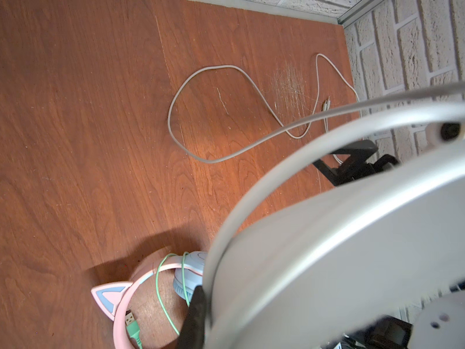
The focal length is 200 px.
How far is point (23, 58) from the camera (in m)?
0.261
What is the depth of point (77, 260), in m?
0.277
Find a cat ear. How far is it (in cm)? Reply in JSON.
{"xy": [108, 292], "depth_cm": 26.7}
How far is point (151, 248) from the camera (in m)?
0.322
